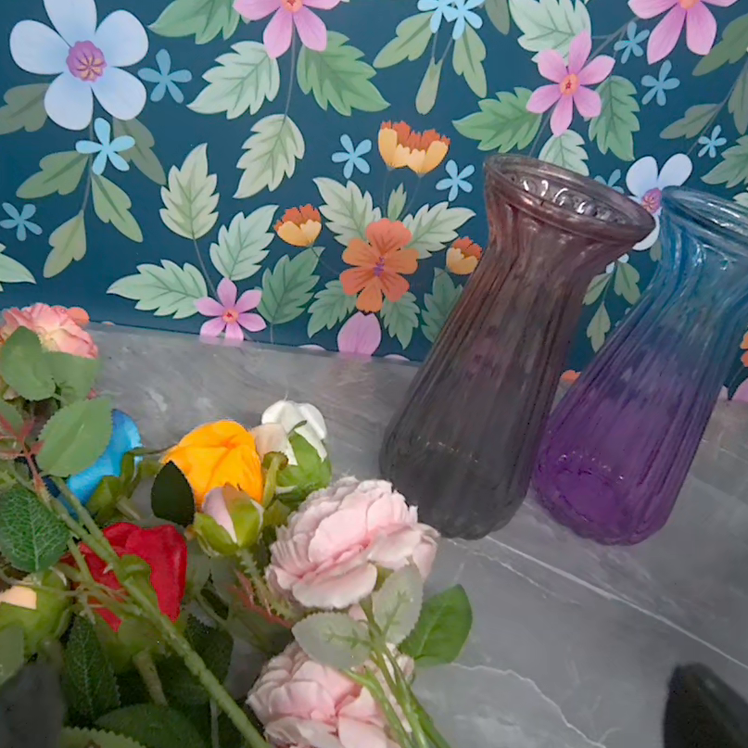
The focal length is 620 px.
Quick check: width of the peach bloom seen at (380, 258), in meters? approximately 0.074 meters
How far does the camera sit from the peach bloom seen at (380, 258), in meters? approximately 0.558 meters
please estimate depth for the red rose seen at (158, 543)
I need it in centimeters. approximately 29.1 centimeters
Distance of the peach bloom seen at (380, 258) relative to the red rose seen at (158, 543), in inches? approximately 13.0 inches
